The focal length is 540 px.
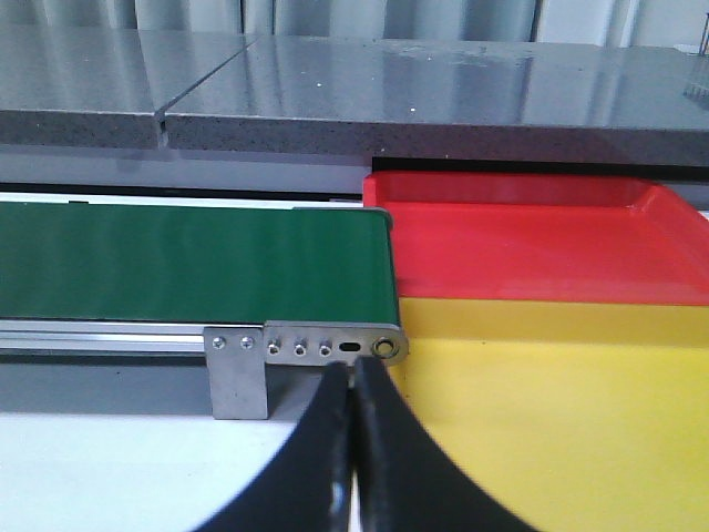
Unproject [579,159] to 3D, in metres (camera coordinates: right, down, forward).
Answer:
(0.239, -0.098, 0.574)

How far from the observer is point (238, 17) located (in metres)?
1.115

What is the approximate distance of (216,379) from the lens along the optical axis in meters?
0.317

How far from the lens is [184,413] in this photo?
13.24 inches

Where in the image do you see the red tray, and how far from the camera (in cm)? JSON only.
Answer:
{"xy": [522, 238], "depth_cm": 54.3}

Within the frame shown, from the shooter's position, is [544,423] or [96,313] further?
[544,423]

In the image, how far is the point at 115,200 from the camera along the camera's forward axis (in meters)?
0.608

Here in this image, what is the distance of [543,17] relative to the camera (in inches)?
42.96

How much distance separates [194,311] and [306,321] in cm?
6.5

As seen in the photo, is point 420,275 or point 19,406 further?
point 420,275

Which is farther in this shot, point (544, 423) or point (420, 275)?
point (420, 275)

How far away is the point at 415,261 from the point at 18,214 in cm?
32.4

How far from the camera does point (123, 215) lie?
1.368 feet

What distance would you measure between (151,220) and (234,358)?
6.20 inches

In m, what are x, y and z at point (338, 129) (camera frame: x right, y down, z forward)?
(-0.013, -0.129, 0.566)

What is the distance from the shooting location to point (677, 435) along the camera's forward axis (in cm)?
32.6

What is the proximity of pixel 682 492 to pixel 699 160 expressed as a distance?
40.3 cm

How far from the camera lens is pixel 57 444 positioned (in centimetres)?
31.4
